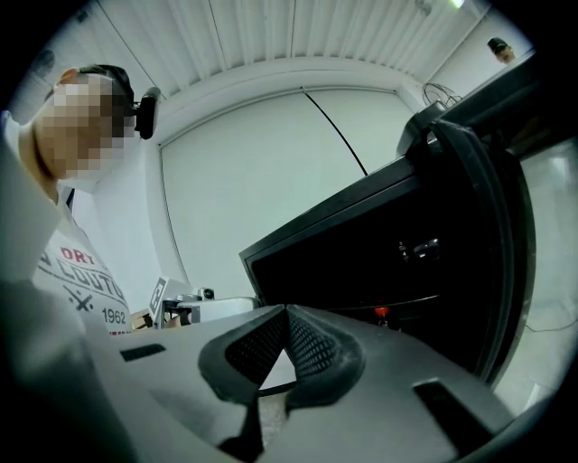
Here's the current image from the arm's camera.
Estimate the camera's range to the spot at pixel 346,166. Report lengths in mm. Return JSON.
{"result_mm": 1038}
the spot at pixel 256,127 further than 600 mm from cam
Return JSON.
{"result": true}
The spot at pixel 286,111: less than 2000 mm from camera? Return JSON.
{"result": true}
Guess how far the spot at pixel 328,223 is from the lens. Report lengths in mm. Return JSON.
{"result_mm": 156}
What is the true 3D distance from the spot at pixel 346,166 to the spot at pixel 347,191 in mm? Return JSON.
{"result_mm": 1125}
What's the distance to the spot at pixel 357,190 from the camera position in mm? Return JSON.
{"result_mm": 126}
